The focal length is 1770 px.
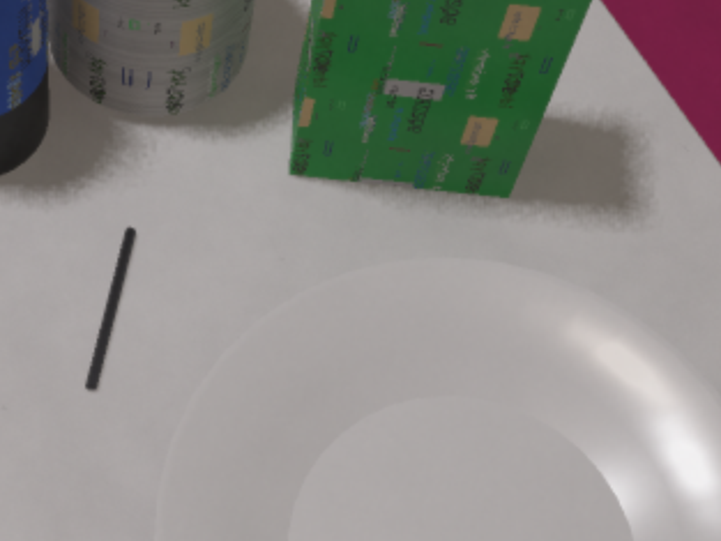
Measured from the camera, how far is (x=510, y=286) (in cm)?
63.3

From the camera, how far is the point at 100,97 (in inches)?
25.94

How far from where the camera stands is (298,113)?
64.5cm

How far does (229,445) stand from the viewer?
594 millimetres

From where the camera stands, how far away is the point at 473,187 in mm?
669

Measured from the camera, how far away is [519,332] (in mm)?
632

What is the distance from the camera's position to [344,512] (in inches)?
23.68

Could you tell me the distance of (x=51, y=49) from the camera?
0.667 metres

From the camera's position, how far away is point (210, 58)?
0.644 meters
